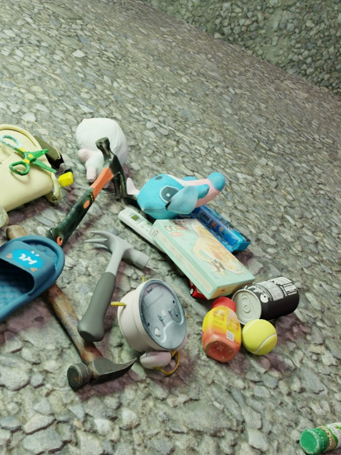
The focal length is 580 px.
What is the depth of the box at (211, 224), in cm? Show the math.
Opposite edges: (191, 212), (247, 246)
Real span ~ 15.3 cm
Span in pixels = sqrt((247 - 191)**2 + (246 - 212)**2) = 66 px
Depth = focal length * real span / span in pixels = 580 * 15.3 / 66 = 134.5 cm
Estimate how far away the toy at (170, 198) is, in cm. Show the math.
Opposite edges: (127, 192), (225, 185)
Real span ~ 21.4 cm
Span in pixels = sqrt((225 - 127)**2 + (192 - 185)**2) = 98 px
Depth = focal length * real span / span in pixels = 580 * 21.4 / 98 = 126.7 cm
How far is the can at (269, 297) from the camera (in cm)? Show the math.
Opposite edges: (236, 309), (298, 292)
Real span ~ 13.0 cm
Span in pixels = sqrt((298 - 236)**2 + (309 - 292)**2) = 64 px
Depth = focal length * real span / span in pixels = 580 * 13.0 / 64 = 117.8 cm
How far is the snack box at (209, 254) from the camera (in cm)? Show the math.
Opposite edges: (157, 219), (231, 294)
Real span ~ 21.3 cm
Span in pixels = sqrt((231 - 157)**2 + (294 - 219)**2) = 105 px
Depth = focal length * real span / span in pixels = 580 * 21.3 / 105 = 117.7 cm
